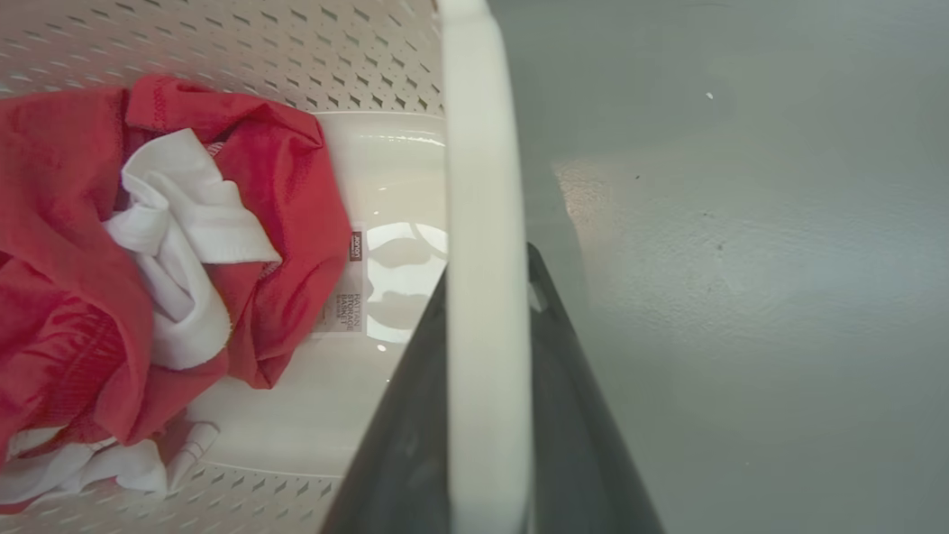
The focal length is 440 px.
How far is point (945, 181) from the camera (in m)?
0.187
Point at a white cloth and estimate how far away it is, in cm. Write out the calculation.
Location: (184, 225)
Edge pixels: (156, 138), (226, 341)
Apparent span = √((226 − 156)² + (341 − 138)²) = 215 px
True span ≈ 8.6 cm
Distance from the camera = focal length × true span ÷ apparent span = 440 × 8.6 ÷ 215 = 17.6 cm
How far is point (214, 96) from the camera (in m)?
0.197
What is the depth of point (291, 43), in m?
0.171
